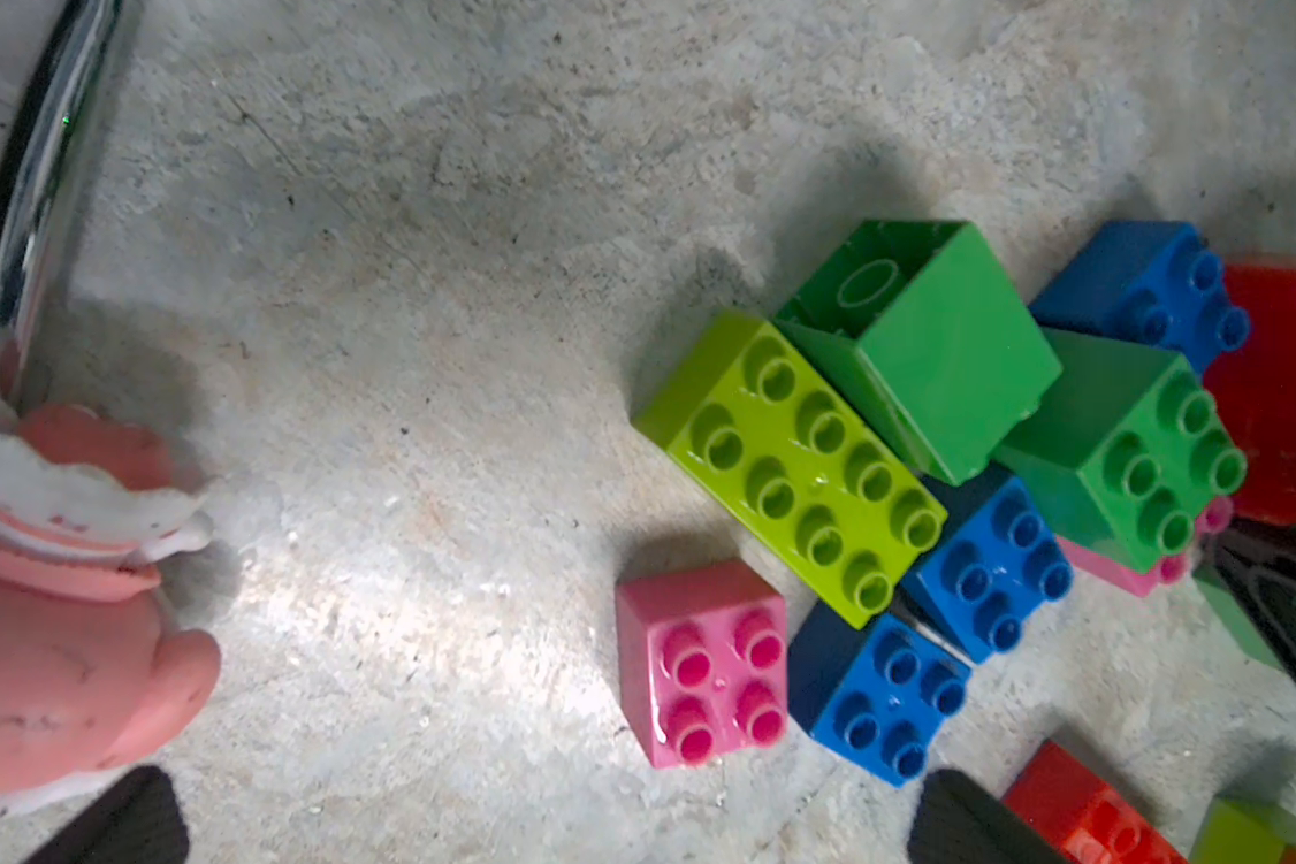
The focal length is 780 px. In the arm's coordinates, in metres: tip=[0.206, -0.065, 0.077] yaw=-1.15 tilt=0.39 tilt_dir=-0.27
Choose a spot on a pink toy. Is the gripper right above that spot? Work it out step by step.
Pink toy: pixel (701, 624)
Going straight down, the gripper lands at: (461, 553)
Offset right in the picture ≈ 0.046 m
Offset up in the picture ≈ -0.011 m
Picture right, in the arm's axes = (cos(yaw), sin(yaw)) = (cos(-1.15), sin(-1.15)) = (0.408, -0.913)
Picture up, in the arm's axes = (-sin(yaw), cos(yaw)) = (0.913, 0.408)
Move = offset right × picture right + offset up × picture up = 0.046 × (0.408, -0.913) + (-0.011) × (0.913, 0.408) = (0.009, -0.046) m
New position = tip + move = (0.206, -0.065) + (0.009, -0.046) = (0.215, -0.111) m
Length of the move = √(0.009² + (-0.046)²) = 0.047 m
Lined up (within 0.02 m)? 0.047 ≥ 0.02, so no
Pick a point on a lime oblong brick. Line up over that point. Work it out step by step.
Lime oblong brick: pixel (747, 418)
Going straight down, the gripper lands at: (461, 553)
Offset right in the picture ≈ 0.053 m
Offset up in the picture ≈ 0.029 m
Picture right, in the arm's axes = (cos(yaw), sin(yaw)) = (cos(-1.15), sin(-1.15)) = (0.408, -0.913)
Picture up, in the arm's axes = (-sin(yaw), cos(yaw)) = (0.913, 0.408)
Move = offset right × picture right + offset up × picture up = 0.053 × (0.408, -0.913) + 0.029 × (0.913, 0.408) = (0.048, -0.037) m
New position = tip + move = (0.206, -0.065) + (0.048, -0.037) = (0.254, -0.102) m
Length of the move = √(0.048² + (-0.037)²) = 0.061 m
Lined up before the move (within 0.02 m)? 0.061 ≥ 0.02, so no
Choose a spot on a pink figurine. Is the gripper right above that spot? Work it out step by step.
Pink figurine: pixel (2, 667)
Going straight down, the gripper lands at: (461, 553)
Offset right in the picture ≈ -0.071 m
Offset up in the picture ≈ 0.007 m (as if seen from straight overhead; perspective puts the point's pixel below the landing spot)
Picture right, in the arm's axes = (cos(yaw), sin(yaw)) = (cos(-1.15), sin(-1.15)) = (0.408, -0.913)
Picture up, in the arm's axes = (-sin(yaw), cos(yaw)) = (0.913, 0.408)
Move = offset right × picture right + offset up × picture up = -0.071 × (0.408, -0.913) + 0.007 × (0.913, 0.408) = (-0.023, 0.068) m
New position = tip + move = (0.206, -0.065) + (-0.023, 0.068) = (0.183, 0.003) m
Length of the move = √((-0.023)² + 0.068²) = 0.072 m
Lined up (within 0.02 m)? 0.072 ≥ 0.02, so no
